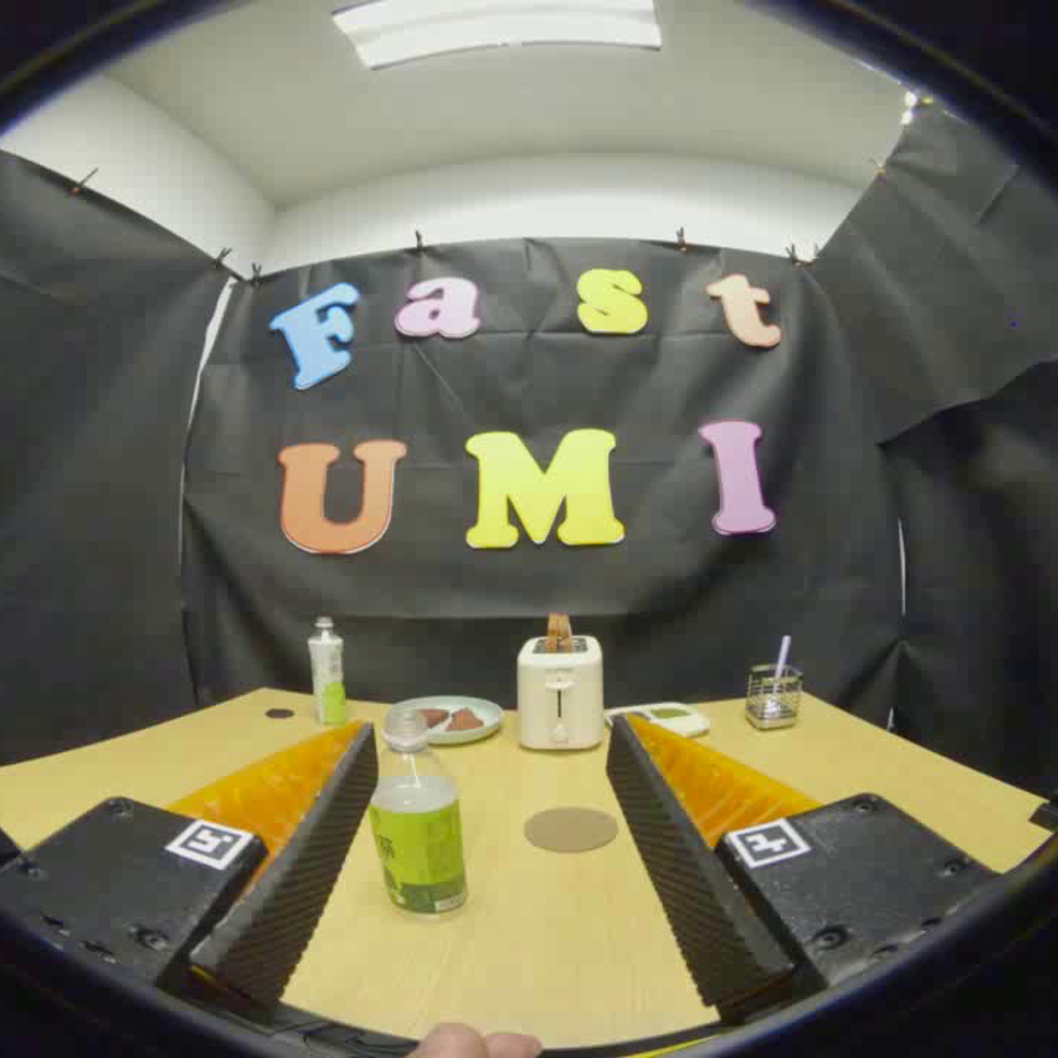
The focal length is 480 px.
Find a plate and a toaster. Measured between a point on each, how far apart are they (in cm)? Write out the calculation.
Plate: pixel (487, 726), depth ≈ 67.5 cm
Toaster: pixel (560, 691), depth ≈ 62.3 cm
Offset across the image ≈ 13.6 cm
Depth offset = 67.5 - 62.3 = 5.2 cm
Distance = sqrt(offset across the image^2 + depth offset^2) = sqrt(13.6^2 + 5.2^2) = 14.6 cm
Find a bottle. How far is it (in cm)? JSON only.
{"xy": [418, 814], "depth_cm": 23.6}
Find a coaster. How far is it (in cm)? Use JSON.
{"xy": [570, 829], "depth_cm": 38.3}
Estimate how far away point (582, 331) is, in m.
1.02
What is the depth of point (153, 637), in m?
0.81
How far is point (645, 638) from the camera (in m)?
0.92
